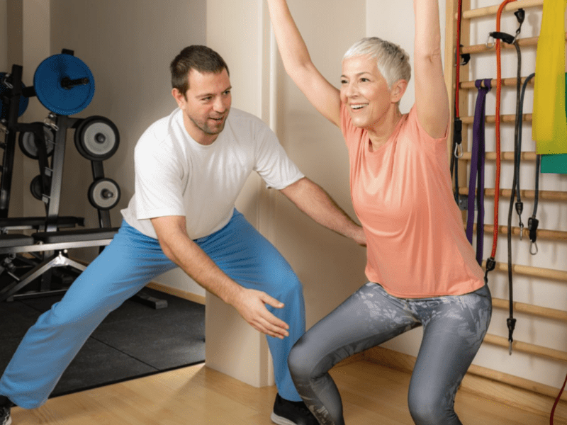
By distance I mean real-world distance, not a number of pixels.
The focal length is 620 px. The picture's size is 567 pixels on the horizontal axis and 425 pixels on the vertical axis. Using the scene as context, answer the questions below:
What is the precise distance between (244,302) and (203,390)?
1.06 metres

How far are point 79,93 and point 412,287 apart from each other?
3.67 metres

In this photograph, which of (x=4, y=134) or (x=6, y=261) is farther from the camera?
(x=4, y=134)

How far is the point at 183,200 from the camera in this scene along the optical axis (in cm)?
210

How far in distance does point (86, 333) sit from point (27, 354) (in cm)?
19

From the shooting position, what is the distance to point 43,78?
14.7 ft

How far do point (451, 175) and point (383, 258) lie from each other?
98cm

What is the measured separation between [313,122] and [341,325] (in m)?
1.29

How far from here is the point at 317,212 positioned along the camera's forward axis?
7.27ft

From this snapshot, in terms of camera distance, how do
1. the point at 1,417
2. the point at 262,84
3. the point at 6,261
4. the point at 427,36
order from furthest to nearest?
1. the point at 6,261
2. the point at 262,84
3. the point at 1,417
4. the point at 427,36

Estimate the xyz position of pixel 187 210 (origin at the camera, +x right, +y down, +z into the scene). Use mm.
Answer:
(-335, -9, 2184)

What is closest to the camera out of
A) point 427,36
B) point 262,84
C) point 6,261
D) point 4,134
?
point 427,36

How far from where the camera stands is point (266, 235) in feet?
8.51

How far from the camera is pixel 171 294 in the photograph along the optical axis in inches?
176

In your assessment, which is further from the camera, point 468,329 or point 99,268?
point 99,268

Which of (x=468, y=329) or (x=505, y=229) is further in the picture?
(x=505, y=229)

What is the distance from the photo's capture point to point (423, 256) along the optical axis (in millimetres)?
1588

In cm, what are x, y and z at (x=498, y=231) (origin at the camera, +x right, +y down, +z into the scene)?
(83, 8, 238)

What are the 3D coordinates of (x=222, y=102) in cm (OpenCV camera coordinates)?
(-20, -37, 208)

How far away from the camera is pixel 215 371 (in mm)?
2789

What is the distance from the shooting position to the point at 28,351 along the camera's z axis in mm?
2115

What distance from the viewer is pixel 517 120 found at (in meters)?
2.27

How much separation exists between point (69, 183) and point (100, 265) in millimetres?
4007
